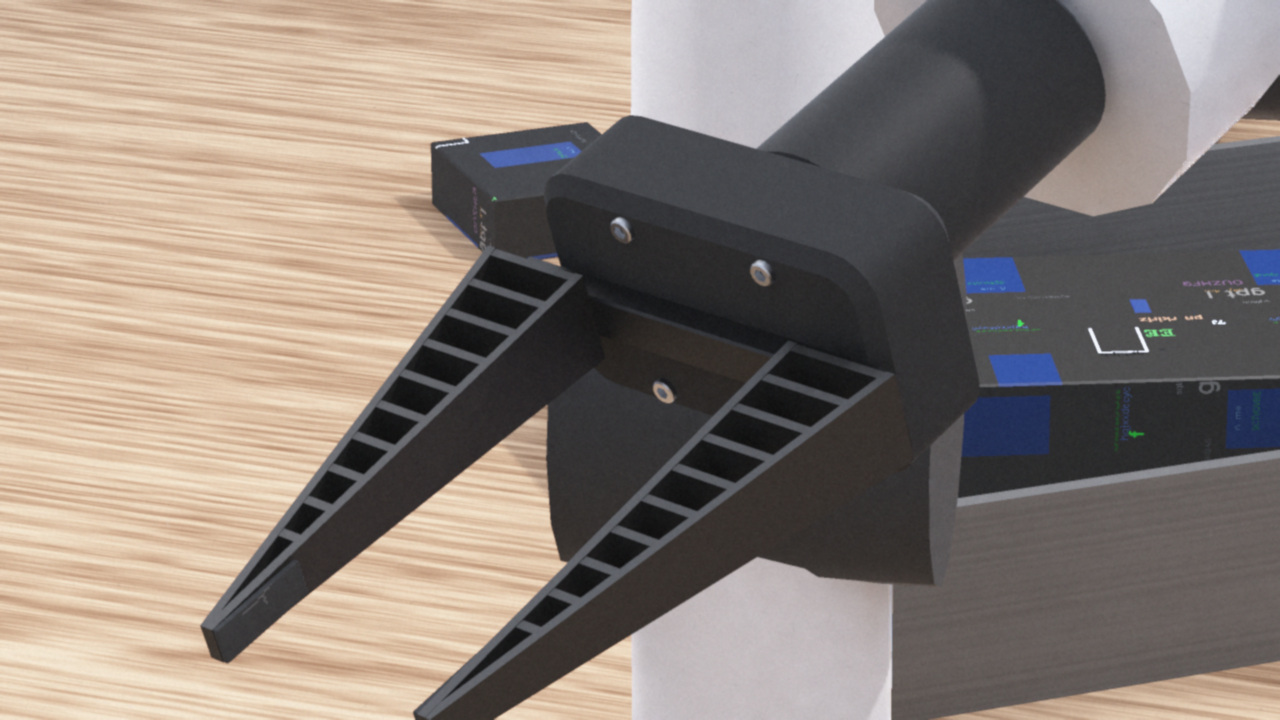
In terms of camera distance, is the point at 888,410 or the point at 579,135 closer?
the point at 888,410

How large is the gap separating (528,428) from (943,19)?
87.5 cm

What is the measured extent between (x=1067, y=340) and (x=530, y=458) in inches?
8.29

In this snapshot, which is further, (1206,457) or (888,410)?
(1206,457)

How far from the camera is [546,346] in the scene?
84.6 cm

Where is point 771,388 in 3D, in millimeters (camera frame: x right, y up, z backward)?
(23, -5, -811)

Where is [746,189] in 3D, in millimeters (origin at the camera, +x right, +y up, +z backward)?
(19, 31, -832)

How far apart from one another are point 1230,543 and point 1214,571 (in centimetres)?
1.1

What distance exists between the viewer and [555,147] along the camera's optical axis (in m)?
1.955

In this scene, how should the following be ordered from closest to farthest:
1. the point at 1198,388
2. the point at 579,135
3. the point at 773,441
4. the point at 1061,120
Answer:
1. the point at 773,441
2. the point at 1061,120
3. the point at 1198,388
4. the point at 579,135

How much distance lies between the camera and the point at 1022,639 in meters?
1.500

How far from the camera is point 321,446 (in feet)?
5.649

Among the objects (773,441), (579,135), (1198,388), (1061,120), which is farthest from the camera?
(579,135)

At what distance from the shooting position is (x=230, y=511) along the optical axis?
1665 mm

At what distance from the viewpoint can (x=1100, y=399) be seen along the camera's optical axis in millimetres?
1610

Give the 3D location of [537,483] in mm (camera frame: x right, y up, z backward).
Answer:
(-38, -46, -1687)

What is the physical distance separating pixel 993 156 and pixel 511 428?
0.346 ft

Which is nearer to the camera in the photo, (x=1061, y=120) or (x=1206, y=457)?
(x=1061, y=120)

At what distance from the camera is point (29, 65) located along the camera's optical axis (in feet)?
7.108

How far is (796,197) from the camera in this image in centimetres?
82.7

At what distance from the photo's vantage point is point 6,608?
1.587m

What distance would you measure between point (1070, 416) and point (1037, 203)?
0.631ft

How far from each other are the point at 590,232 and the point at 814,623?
0.477 meters
